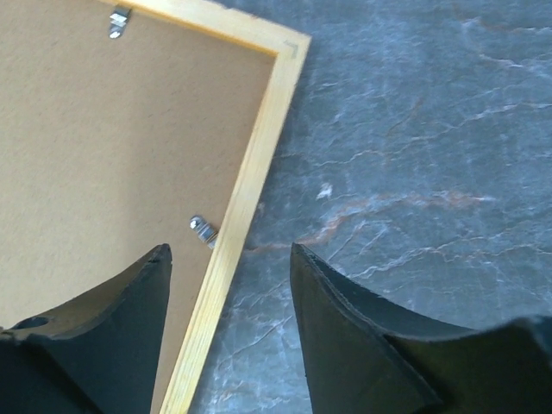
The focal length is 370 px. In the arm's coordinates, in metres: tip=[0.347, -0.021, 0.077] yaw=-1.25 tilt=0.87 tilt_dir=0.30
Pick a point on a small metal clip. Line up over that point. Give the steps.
Small metal clip: pixel (200, 226)
Spot straight below the gripper: (228, 237)
Gap right in the picture ≈ -0.016 m
Gap up in the picture ≈ 0.006 m
Picture right, in the arm's axes = (cos(yaw), sin(yaw)) = (cos(-1.25), sin(-1.25)) = (0.315, -0.949)
Picture up, in the arm's axes = (-sin(yaw), cos(yaw)) = (0.949, 0.315)
Move = gap right * picture right + gap up * picture up = -0.016 * (0.315, -0.949) + 0.006 * (0.949, 0.315) = (0.001, 0.017) m
Goal = tip + move = (0.347, -0.021) + (0.001, 0.017) = (0.348, -0.004) m
Length of the move = sqrt(0.001^2 + 0.017^2) = 0.017 m
Lined up to begin with (within 0.02 m)? 0.017 < 0.02, so yes
